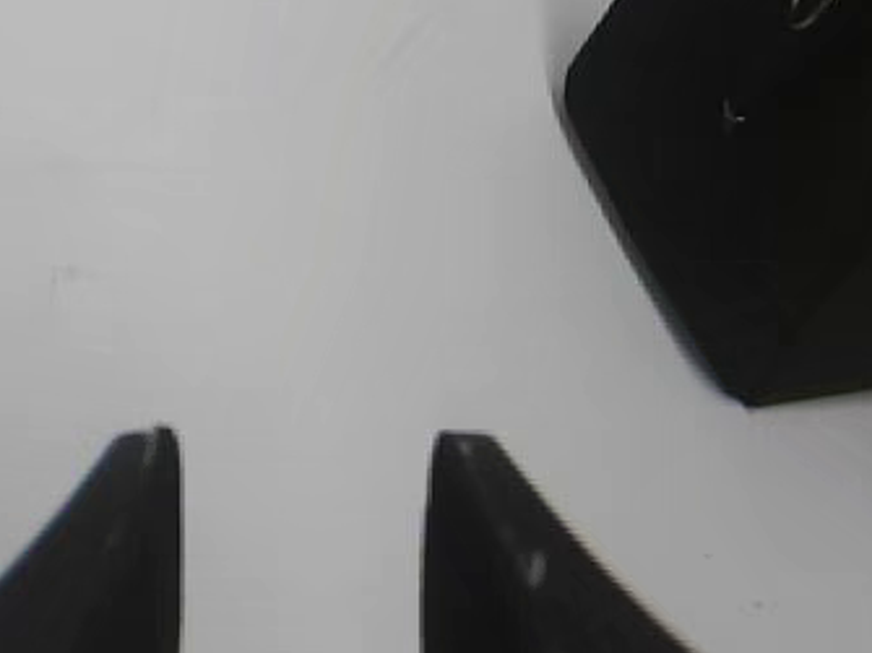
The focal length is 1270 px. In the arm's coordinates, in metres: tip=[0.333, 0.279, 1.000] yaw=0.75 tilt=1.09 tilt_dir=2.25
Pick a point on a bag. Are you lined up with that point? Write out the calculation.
Bag: at (855, 92)
Where the gripper would land if it went straight down: below the picture
Error right in the picture: about 0.169 m
Error up in the picture: about 0.201 m
Picture right, in the arm's axes = (cos(yaw), sin(yaw)) = (cos(0.75), sin(0.75)) = (0.732, 0.682)
Picture up, in the arm's axes = (-sin(yaw), cos(yaw)) = (-0.682, 0.732)
Move = error right * picture right + error up * picture up = 0.169 * (0.732, 0.682) + 0.201 * (-0.682, 0.732) = (-0.013, 0.262) m
New position = tip + move = (0.333, 0.279) + (-0.013, 0.262) = (0.320, 0.541) m
Distance to move = sqrt((-0.013)^2 + 0.262^2) = 0.262 m
Lined up (within 0.02 m)? 0.262 >= 0.02, so no
